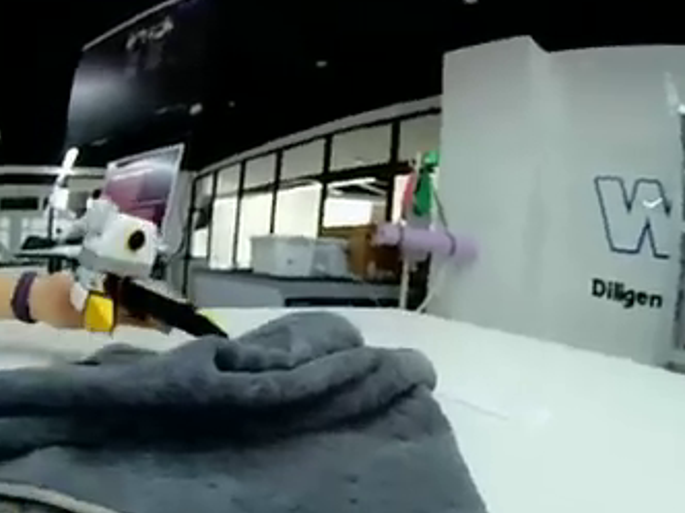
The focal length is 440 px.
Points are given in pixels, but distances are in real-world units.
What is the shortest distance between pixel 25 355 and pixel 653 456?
0.67 m

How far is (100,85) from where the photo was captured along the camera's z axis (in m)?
1.00

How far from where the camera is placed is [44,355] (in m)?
0.42

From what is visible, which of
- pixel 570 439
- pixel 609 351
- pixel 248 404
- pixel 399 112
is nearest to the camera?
pixel 248 404

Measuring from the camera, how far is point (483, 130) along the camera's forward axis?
110.36 inches

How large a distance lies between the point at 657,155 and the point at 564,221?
0.78 meters

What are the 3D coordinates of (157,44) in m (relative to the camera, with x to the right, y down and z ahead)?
(-0.426, -0.539, 0.898)

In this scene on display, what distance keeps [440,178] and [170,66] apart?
94.42 inches

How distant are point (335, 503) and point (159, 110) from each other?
3.088 ft

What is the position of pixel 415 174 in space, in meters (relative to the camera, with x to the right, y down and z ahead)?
(0.467, -0.543, 2.754)

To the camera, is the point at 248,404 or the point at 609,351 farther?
the point at 609,351

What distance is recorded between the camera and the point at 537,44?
259.9 centimetres

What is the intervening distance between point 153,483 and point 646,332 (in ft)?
8.73

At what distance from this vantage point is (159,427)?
8.09 inches

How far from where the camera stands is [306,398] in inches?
9.57

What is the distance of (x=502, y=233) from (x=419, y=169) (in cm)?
66.1

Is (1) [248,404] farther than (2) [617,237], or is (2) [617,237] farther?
(2) [617,237]

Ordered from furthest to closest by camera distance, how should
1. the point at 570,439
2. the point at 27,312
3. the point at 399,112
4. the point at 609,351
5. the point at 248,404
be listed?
the point at 399,112 → the point at 609,351 → the point at 27,312 → the point at 570,439 → the point at 248,404

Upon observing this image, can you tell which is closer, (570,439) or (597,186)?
(570,439)

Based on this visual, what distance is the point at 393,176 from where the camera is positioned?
4.35 metres

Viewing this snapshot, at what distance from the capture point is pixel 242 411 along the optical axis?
22.1 centimetres

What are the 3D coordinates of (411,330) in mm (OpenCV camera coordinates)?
(146, 154, 896)

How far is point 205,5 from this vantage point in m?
0.83
